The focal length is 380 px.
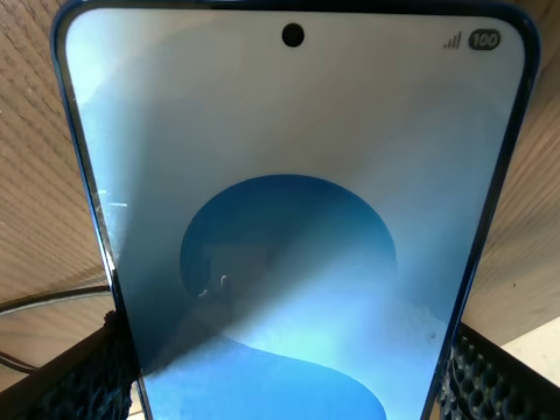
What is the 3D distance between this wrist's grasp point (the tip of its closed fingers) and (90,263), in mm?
115

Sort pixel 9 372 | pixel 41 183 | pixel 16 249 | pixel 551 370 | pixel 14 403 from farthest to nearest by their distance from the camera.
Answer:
pixel 551 370 > pixel 9 372 > pixel 16 249 > pixel 41 183 > pixel 14 403

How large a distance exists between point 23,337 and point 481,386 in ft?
0.852

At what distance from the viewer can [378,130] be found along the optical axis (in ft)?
0.206

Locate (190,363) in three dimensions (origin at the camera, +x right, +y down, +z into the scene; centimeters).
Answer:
(-2.1, 3.5, 8.8)

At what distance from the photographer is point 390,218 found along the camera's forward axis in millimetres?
70

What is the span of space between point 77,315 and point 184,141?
7.81 inches

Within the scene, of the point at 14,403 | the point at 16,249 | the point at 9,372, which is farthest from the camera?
the point at 9,372

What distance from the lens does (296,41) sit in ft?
0.188

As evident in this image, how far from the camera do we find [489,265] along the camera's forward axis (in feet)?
0.900

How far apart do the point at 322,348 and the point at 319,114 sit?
0.168 feet

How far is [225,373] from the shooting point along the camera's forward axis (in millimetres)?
89

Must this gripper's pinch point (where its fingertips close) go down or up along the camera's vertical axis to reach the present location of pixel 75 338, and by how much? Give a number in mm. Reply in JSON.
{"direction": "down", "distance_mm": 52}

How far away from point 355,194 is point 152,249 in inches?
1.60

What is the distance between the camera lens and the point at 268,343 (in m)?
0.084

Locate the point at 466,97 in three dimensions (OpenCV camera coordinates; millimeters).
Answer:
(30, -18, 60)

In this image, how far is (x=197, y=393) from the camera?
0.093 meters

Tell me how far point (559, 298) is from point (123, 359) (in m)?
0.515

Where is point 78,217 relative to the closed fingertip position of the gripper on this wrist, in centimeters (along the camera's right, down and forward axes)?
(-7.5, -3.1, 4.5)

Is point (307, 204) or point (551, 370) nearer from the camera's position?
point (307, 204)

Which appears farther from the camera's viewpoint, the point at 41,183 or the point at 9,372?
the point at 9,372

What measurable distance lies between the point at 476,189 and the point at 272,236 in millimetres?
38

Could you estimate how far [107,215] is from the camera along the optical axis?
7.2 cm

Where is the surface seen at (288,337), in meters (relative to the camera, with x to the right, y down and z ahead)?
(0.002, 0.028, 0.083)

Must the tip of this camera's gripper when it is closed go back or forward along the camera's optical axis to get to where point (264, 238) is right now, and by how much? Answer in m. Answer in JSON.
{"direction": "back", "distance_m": 0.022}

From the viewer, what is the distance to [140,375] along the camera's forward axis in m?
0.091

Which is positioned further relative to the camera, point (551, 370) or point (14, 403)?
point (551, 370)
